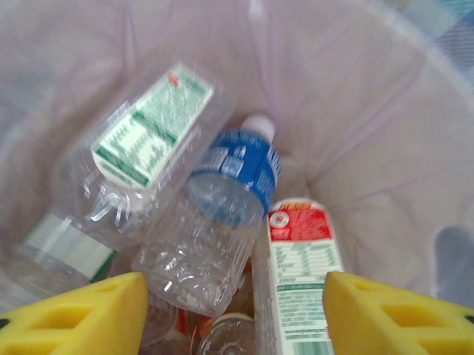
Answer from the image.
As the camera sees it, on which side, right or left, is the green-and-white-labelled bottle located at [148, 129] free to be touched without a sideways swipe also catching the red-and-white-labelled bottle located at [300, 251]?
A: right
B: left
B: left

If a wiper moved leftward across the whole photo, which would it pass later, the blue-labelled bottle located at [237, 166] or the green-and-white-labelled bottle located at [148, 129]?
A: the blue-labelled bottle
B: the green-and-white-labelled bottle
B: the green-and-white-labelled bottle

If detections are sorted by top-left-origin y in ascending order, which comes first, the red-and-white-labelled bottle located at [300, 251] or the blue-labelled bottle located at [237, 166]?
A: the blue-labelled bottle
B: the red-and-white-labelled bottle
A: the blue-labelled bottle

